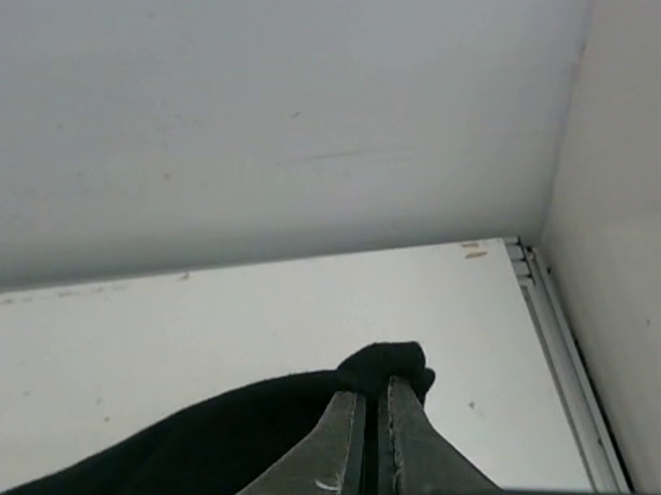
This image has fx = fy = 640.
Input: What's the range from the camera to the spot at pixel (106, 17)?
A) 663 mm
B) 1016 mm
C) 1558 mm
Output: A
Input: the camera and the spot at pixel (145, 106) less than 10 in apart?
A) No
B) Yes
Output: A
